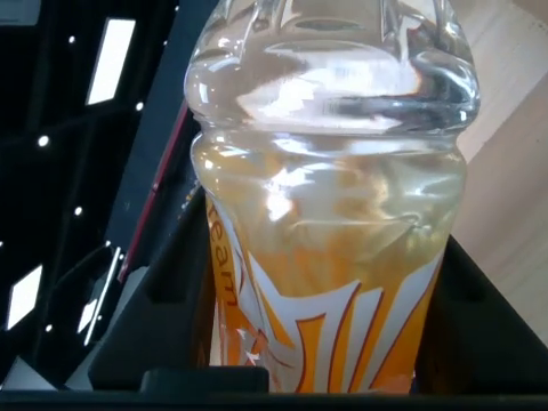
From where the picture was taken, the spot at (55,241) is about 11.7 ft away.
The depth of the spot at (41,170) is 9.5 ft.
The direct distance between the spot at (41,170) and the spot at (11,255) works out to 2.8 ft.
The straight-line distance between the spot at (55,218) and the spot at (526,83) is 12.3 ft.
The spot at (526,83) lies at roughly 1.1 ft from the camera.
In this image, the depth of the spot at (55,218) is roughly 11.1 ft.
